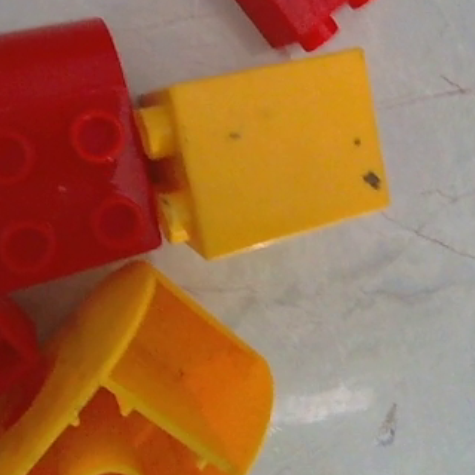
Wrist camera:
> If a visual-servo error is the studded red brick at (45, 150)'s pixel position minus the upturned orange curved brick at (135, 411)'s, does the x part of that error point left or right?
Left.
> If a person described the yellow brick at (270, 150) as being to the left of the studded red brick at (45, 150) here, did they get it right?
No.
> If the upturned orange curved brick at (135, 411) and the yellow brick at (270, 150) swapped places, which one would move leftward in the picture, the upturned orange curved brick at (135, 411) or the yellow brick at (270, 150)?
The yellow brick.
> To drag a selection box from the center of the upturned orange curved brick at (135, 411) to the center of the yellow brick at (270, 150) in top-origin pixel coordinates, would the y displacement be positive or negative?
Negative.
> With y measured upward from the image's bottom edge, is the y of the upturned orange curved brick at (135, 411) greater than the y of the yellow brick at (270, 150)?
No.
